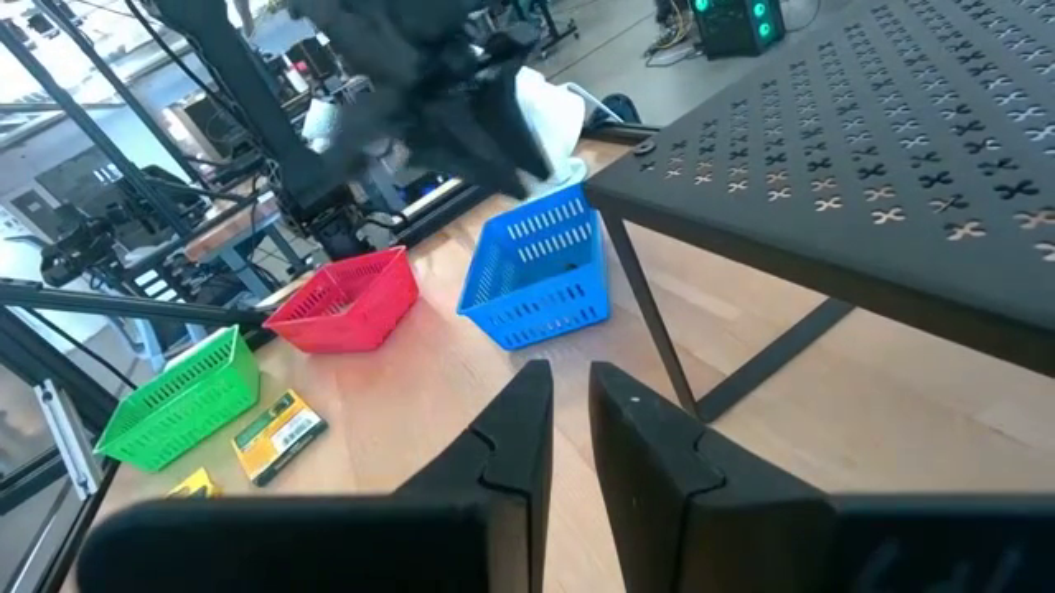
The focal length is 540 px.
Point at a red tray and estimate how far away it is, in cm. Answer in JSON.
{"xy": [332, 330], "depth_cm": 53.5}
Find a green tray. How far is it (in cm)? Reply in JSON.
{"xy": [203, 392], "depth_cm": 53.9}
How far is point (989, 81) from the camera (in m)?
0.150
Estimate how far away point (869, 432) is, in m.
0.245
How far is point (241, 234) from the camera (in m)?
1.860
